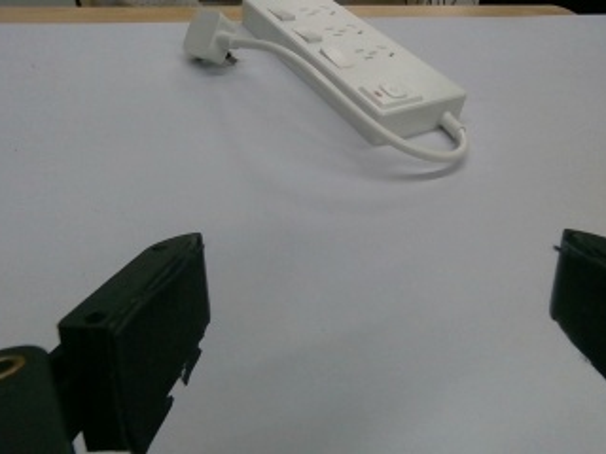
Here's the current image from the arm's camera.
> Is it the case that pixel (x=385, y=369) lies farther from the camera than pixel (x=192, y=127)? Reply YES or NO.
NO
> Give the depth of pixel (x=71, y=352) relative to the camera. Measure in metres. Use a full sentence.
In this image, the depth of pixel (x=71, y=352) is roughly 0.063 m.
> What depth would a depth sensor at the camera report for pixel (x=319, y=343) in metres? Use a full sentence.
From the viewpoint of this photo, pixel (x=319, y=343) is 0.176 m away.
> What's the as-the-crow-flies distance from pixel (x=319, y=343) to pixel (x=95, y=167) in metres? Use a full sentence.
The segment joining pixel (x=319, y=343) and pixel (x=95, y=167) has a length of 0.163 m.
